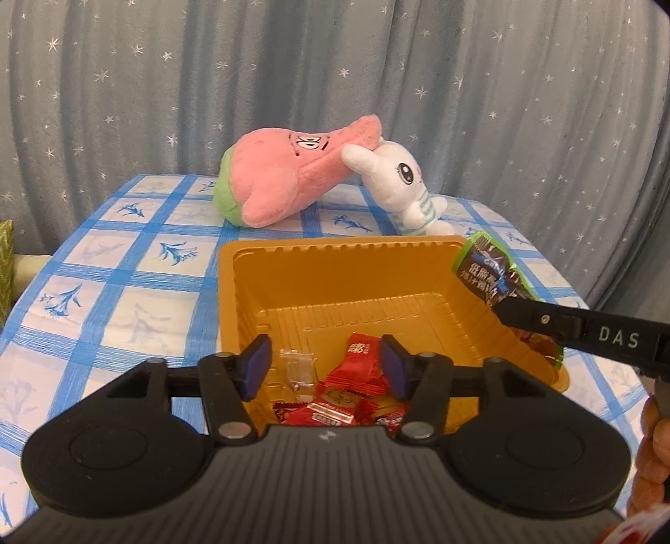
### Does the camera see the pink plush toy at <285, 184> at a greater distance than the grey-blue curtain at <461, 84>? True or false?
false

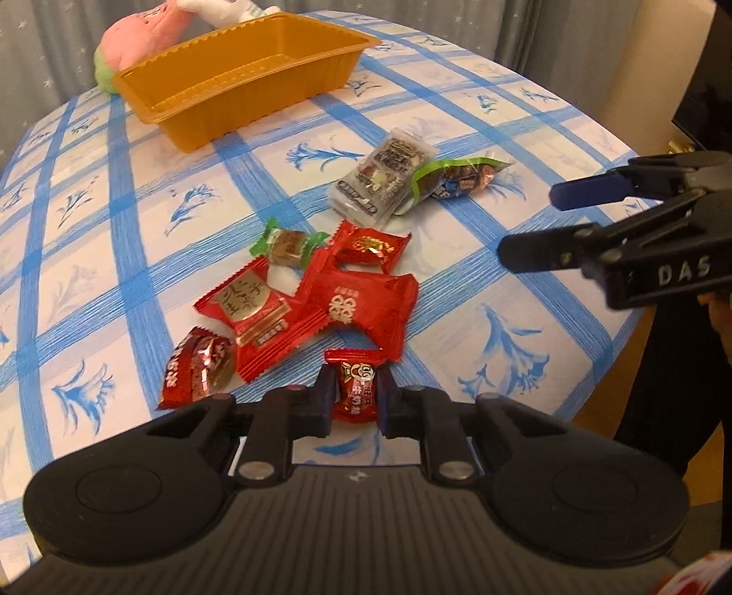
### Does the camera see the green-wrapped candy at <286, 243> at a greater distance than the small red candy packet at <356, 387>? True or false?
true

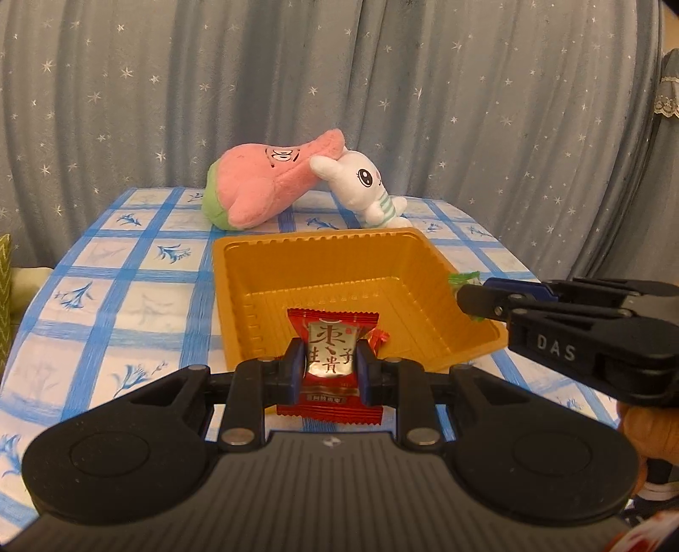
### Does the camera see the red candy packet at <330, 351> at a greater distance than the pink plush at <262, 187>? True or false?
false

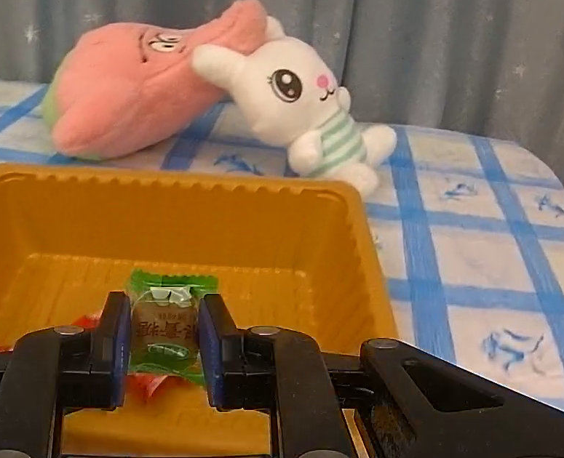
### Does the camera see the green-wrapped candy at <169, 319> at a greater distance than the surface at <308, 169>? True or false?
false

